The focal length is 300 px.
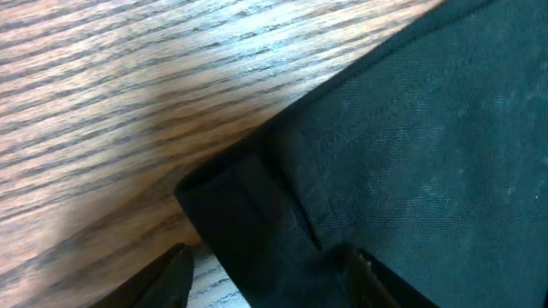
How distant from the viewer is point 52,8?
8.2 cm

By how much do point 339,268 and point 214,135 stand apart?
6.4 centimetres

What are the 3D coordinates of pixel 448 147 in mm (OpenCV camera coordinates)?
(63, -2, 107)

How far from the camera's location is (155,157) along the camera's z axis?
92mm

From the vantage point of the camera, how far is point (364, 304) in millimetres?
80

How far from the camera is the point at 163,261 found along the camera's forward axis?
7.7cm

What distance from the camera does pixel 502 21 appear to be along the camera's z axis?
10.3cm

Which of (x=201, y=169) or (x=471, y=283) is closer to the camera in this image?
(x=201, y=169)

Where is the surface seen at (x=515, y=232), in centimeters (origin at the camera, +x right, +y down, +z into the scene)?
(9.7, 3.1, 11.7)

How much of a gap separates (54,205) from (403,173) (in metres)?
0.115

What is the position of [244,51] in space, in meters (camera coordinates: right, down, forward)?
(-0.009, -0.032, 0.091)

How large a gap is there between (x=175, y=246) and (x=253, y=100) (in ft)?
0.166

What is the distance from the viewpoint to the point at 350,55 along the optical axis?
0.317ft

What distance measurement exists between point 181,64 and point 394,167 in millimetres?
79

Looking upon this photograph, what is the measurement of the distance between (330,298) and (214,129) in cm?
7.3

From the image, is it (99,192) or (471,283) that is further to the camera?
(471,283)

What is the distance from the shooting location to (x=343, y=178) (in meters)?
0.102

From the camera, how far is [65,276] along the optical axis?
93mm

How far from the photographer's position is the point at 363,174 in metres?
0.103

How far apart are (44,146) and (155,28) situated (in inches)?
1.89
